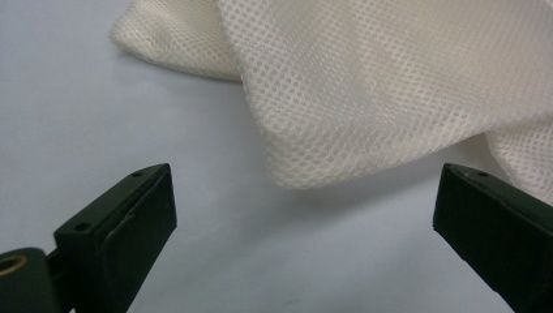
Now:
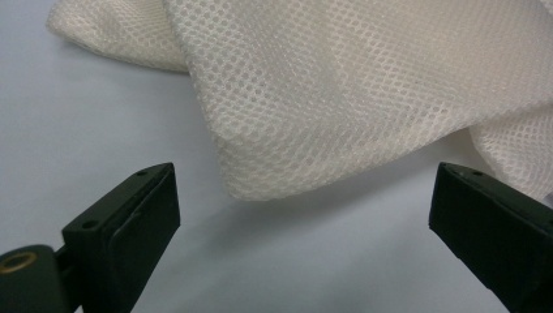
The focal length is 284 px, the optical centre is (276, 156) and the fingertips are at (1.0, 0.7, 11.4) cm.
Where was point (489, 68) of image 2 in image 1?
[505, 79]
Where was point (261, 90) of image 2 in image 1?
[302, 93]
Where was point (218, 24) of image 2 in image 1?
[264, 36]
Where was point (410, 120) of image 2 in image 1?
[432, 123]
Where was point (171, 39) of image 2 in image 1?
[215, 50]
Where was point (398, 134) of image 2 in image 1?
[421, 136]
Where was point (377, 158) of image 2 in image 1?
[403, 156]
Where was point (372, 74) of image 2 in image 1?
[397, 83]
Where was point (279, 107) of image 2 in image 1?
[318, 108]
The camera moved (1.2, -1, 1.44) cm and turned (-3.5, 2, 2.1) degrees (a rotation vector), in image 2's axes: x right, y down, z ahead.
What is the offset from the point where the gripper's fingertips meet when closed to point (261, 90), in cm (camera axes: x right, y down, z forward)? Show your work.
In image 1: (302, 93)
Lens distortion: small
Corrected for the turn = (302, 93) rotated by (3.5, -2, -2.1) degrees = (290, 74)
Shift in x = 290 − 261 = 29 px
Pixels from centre = 290 − 276 = 14 px
Depth = (focal length × move right − pixels from centre × move ahead) / shift = (284 × 1.2 − 14 × 1.44) / 29 = (340.8 − 20.16) / 29 = 320.64 / 29 = 11.1 cm
Right of the camera = (x − centre x) × depth / focal length = (261 − 276) × 11.1 / 284 = -0.6 cm
Down from the camera = (y − centre y) × depth / focal length = (90 − 156) × 11.1 / 284 = -2.6 cm
Offset = (right, down, depth) − fingertips = (-0.6, -2.6, 11.1) − (1.0, 0.7, 11.4) = (-1.6, -3.3, -0.3) cm
Between the fingers? no
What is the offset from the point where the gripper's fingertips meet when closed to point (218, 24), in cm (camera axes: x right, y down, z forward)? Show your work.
In image 1: (264, 36)
Lens distortion: small
Corrected for the turn = (264, 36) rotated by (3.5, -2, -2.1) degrees = (249, 15)
Shift in x = 249 − 218 = 31 px
Pixels from centre = 249 − 276 = -27 px
Depth = (focal length × move right − pixels from centre × move ahead) / shift = (284 × 1.2 − (-27) × 1.44) / 31 = (340.8 − (-38.88)) / 31 = 379.68 / 31 = 12.2 cm
Right of the camera = (x − centre x) × depth / focal length = (218 − 276) × 12.2 / 284 = -2.5 cm
Down from the camera = (y − centre y) × depth / focal length = (24 − 156) × 12.2 / 284 = -5.7 cm
Offset = (right, down, depth) − fingertips = (-2.5, -5.7, 12.2) − (1.0, 0.7, 11.4) = (-3.5, -6.4, 0.8) cm
Between the fingers? no
